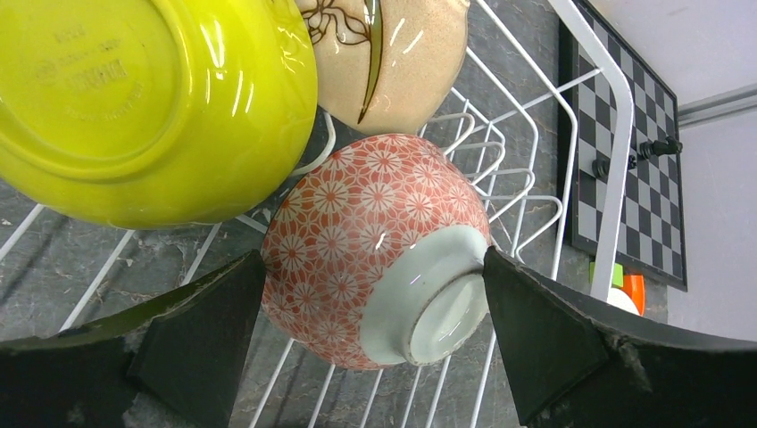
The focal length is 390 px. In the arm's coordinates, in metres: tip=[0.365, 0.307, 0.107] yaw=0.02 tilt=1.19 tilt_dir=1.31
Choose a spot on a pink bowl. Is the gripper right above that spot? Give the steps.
Pink bowl: pixel (385, 201)
Going straight down, the gripper lands at: (372, 258)
Gap right in the picture ≈ -0.005 m (as if seen from straight overhead; perspective puts the point's pixel right of the landing spot)
Gap up in the picture ≈ 0.020 m
Picture right, in the arm's axes = (cos(yaw), sin(yaw)) = (cos(0.02), sin(0.02)) = (1.000, 0.020)
Picture up, in the arm's axes = (-sin(yaw), cos(yaw)) = (-0.020, 1.000)
Move = gap right · picture right + gap up · picture up = -0.005 · (1.000, 0.020) + 0.020 · (-0.020, 1.000) = (-0.005, 0.020) m
Goal = tip + move = (0.365, 0.307) + (-0.005, 0.020) = (0.360, 0.327) m
Distance to move = √((-0.005)² + 0.020²) = 0.021 m
Lined up (within 0.02 m)? 0.021 ≥ 0.02, so no
